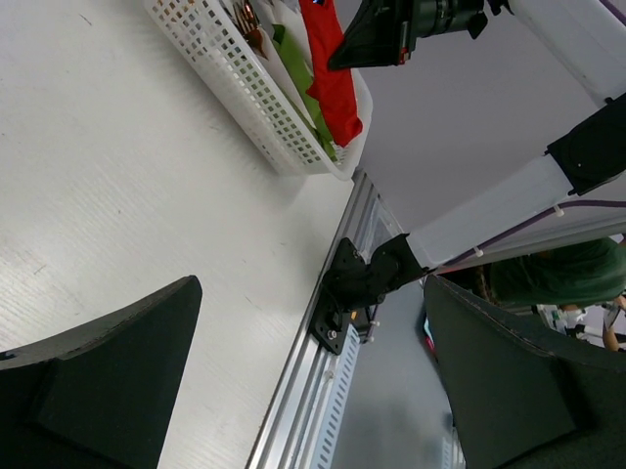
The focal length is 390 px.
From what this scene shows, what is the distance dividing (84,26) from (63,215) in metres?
0.202

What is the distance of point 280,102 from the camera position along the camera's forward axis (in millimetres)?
442

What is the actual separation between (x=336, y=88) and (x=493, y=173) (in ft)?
1.317

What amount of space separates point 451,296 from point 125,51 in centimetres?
43.7

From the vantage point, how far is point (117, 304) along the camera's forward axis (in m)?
0.330

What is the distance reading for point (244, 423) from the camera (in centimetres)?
40.2

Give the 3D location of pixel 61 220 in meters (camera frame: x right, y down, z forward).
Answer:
(-0.208, -0.017, 0.311)

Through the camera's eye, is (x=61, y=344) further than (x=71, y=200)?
No

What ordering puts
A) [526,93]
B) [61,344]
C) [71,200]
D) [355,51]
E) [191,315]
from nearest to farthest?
[61,344]
[191,315]
[71,200]
[355,51]
[526,93]

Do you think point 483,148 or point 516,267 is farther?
point 516,267

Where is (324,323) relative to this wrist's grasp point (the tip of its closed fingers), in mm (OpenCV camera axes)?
(14, 101, 396)

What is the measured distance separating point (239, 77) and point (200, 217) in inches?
6.83

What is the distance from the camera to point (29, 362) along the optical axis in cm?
6.9

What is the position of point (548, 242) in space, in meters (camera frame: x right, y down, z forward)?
(0.493, 0.005, 0.805)

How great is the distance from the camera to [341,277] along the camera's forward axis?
22.68 inches

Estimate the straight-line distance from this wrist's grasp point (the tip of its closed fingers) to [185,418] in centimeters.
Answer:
27.5

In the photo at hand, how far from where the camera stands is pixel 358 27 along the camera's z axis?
0.451 m

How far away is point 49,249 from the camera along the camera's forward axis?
0.978 ft

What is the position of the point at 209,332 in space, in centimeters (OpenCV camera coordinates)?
(-11.0, 9.6, 39.8)

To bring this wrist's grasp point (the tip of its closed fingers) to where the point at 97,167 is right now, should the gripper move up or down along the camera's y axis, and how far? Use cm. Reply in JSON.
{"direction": "up", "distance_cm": 8.4}

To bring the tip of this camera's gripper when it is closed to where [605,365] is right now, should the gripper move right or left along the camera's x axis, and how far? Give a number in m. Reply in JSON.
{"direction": "right", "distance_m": 0.052}

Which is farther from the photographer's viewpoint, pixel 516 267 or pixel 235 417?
pixel 516 267

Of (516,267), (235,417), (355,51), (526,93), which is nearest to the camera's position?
(235,417)

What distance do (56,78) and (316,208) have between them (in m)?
0.384

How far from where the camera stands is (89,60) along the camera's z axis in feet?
1.218

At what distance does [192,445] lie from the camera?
0.348 m

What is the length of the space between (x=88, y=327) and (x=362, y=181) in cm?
73.9
